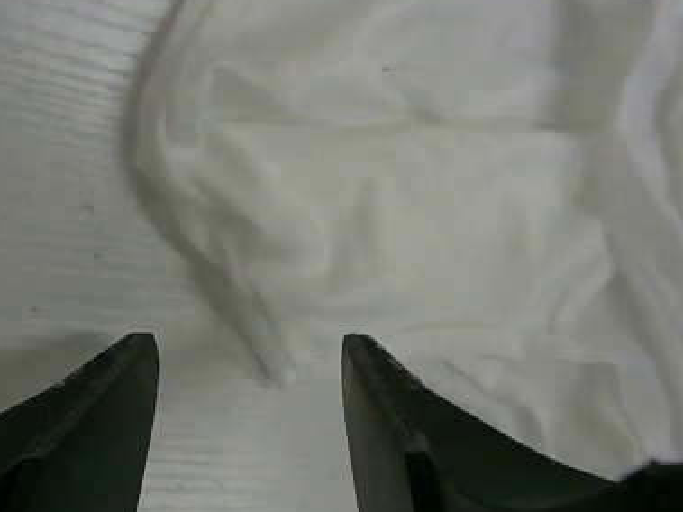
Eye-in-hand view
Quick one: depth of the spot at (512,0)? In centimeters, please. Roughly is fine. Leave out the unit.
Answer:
21
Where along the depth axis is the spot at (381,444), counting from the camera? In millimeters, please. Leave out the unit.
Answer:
99
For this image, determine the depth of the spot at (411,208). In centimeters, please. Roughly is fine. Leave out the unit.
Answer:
20
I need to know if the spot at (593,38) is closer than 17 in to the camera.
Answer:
Yes
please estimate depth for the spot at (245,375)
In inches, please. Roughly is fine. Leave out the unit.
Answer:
7
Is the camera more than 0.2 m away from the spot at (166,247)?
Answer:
No
